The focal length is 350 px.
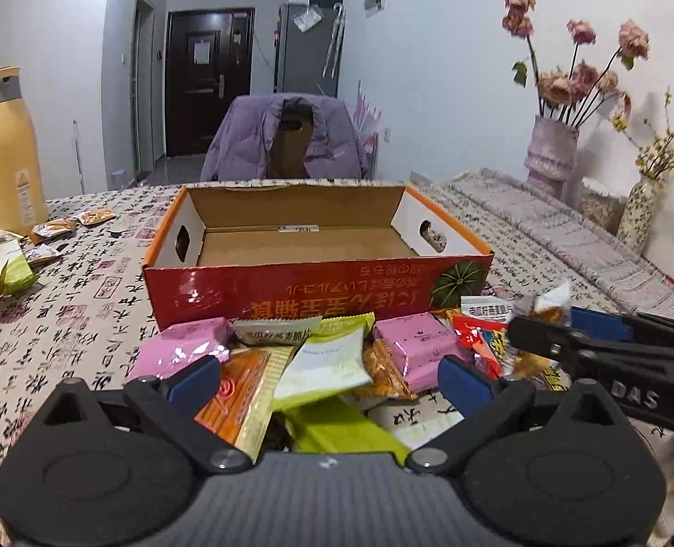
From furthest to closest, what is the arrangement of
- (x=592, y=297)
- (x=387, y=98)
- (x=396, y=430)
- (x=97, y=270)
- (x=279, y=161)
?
(x=387, y=98), (x=279, y=161), (x=592, y=297), (x=97, y=270), (x=396, y=430)

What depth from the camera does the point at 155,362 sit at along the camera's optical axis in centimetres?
20.4

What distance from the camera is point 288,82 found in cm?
270.6

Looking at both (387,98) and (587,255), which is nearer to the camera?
(587,255)

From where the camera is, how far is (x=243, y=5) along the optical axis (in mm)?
3397

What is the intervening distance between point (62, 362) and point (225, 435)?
18.5 cm

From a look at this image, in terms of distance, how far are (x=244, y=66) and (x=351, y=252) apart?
4.58 meters

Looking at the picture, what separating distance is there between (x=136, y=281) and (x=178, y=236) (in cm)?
7.4

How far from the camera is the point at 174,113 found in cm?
392.1

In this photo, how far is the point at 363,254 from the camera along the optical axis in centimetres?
45.2

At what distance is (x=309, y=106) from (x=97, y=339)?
1.12 meters

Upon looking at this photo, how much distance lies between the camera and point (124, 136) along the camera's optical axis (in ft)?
8.53

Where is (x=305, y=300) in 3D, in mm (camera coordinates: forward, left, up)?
(293, 27, -23)

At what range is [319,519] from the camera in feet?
0.14

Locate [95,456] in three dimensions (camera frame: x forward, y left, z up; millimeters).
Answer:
(47, 46, -35)

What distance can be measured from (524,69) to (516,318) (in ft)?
2.40

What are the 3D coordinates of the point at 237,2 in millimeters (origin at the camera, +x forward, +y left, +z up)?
(3346, 1277, 3555)

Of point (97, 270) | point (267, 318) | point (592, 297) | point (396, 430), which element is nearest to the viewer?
point (396, 430)

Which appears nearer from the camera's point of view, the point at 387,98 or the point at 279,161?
the point at 279,161

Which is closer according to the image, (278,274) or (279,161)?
(278,274)

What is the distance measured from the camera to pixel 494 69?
1.00m

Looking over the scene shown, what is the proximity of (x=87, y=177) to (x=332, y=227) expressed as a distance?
266.1cm

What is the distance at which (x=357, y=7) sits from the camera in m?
2.12
